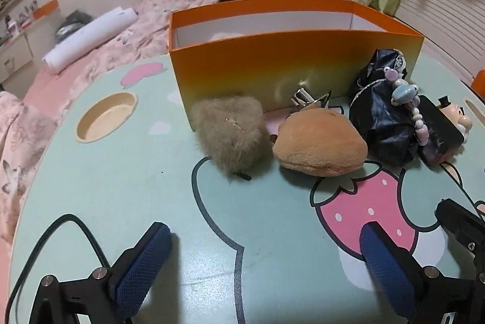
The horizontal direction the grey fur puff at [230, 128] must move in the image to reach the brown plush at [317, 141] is right.
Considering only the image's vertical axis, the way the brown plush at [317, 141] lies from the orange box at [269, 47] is down.
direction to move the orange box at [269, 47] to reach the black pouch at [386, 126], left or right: right
